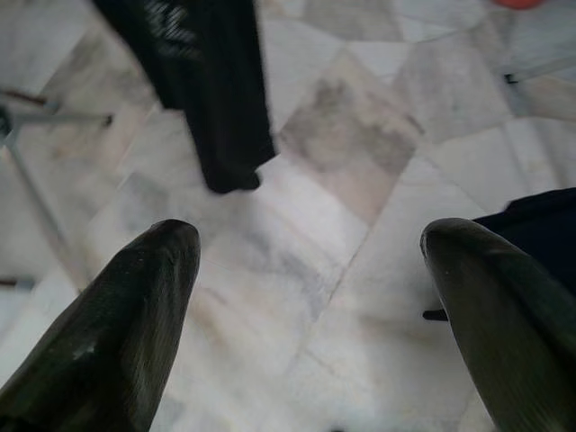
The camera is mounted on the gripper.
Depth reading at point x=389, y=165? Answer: ~88.3 centimeters.
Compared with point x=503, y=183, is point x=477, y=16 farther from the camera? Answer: Yes.
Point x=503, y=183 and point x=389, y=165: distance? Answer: ~26.7 centimeters.
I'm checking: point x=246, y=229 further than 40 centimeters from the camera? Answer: Yes.
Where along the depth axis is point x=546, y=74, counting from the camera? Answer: ~97.2 centimeters.
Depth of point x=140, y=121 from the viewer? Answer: ~92.8 centimeters.
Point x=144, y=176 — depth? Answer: ~87.4 centimeters.
